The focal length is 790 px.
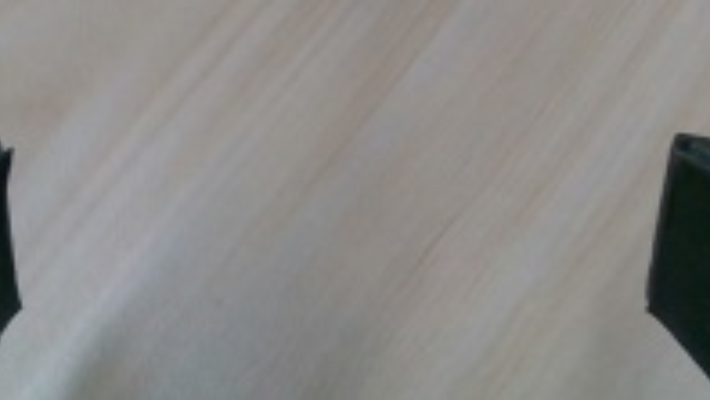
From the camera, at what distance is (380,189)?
0.515ft

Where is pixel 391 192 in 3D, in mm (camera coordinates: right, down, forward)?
(7, -2, 157)

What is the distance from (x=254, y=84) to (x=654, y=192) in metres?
0.084

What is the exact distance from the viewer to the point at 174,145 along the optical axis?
153 millimetres

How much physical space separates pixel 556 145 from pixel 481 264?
3.2cm

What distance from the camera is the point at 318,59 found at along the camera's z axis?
0.165 metres

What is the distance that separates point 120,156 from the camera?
150 mm

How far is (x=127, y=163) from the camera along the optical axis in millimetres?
150

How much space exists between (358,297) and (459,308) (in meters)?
0.019

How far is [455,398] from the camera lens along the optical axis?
0.145 m

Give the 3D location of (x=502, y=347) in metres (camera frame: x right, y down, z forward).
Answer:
(0.026, 0.026, 0.149)

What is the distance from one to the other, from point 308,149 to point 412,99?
2.5 cm

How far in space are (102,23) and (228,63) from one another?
29 millimetres

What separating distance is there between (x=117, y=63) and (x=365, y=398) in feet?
0.270

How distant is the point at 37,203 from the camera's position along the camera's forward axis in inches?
5.66

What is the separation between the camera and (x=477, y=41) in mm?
174

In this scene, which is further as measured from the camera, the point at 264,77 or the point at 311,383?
the point at 264,77

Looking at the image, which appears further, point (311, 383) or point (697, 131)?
point (697, 131)

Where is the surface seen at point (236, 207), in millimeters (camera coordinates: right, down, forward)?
(-23, 1, 150)

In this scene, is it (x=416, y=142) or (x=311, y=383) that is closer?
(x=311, y=383)

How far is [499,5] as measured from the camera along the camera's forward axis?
0.178 meters
